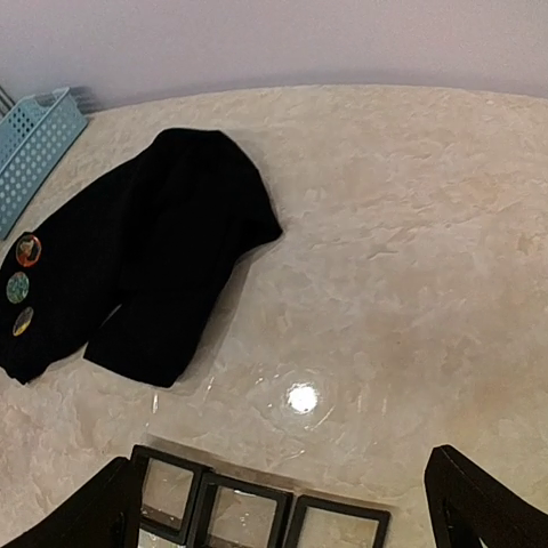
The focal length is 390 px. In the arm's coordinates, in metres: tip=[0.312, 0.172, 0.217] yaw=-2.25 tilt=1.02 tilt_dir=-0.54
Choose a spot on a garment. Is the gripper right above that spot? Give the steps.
Garment: pixel (148, 242)
Spot straight below the gripper: (341, 486)
Gap right in the image ≈ -0.160 m
Gap up in the image ≈ 0.220 m
Image right, in the arm's axes = (cos(yaw), sin(yaw)) = (cos(-2.25), sin(-2.25)) = (-0.628, -0.778)
Image up, in the arm's axes = (-sin(yaw), cos(yaw)) = (0.778, -0.628)
Move = gap right · image right + gap up · image up = -0.160 · (-0.628, -0.778) + 0.220 · (0.778, -0.628) = (0.272, -0.014) m
Target = tip + move = (0.312, 0.172) + (0.272, -0.014) = (0.584, 0.158) m
Length of the move = √(0.272² + (-0.014)²) = 0.272 m
Lined up (within 0.02 m)? 0.272 ≥ 0.02, so no
